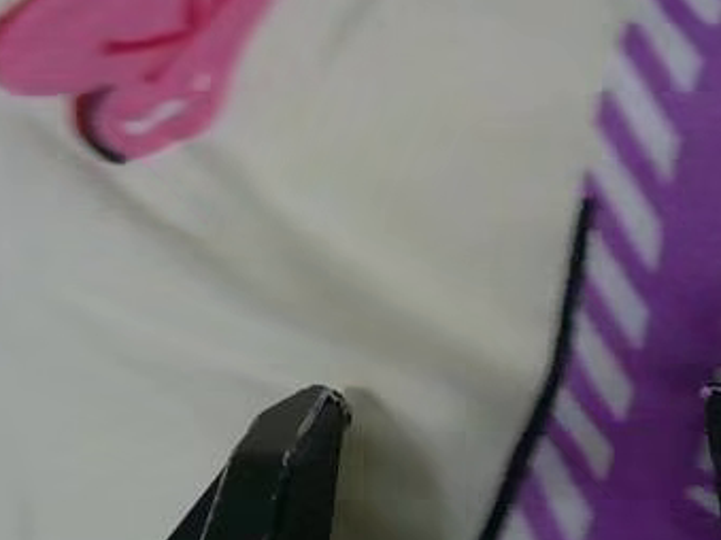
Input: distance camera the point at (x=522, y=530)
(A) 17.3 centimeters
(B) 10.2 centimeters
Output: B
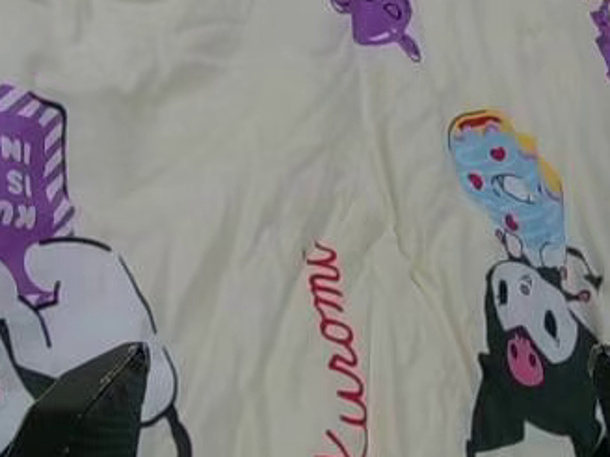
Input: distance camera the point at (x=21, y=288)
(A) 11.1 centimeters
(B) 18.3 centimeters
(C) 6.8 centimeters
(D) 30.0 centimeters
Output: D
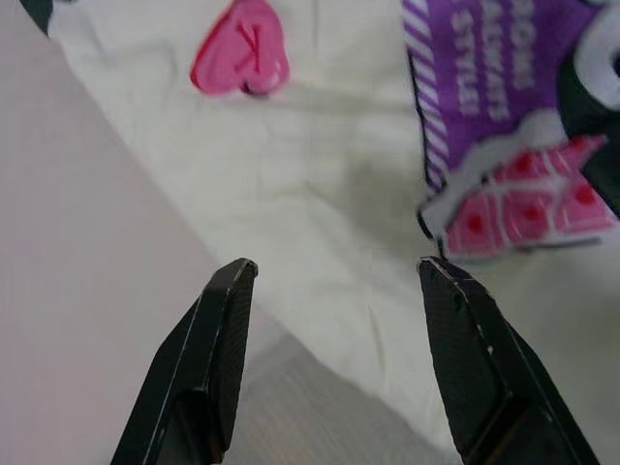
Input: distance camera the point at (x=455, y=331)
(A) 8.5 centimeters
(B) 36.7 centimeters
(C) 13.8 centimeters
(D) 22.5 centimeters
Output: A
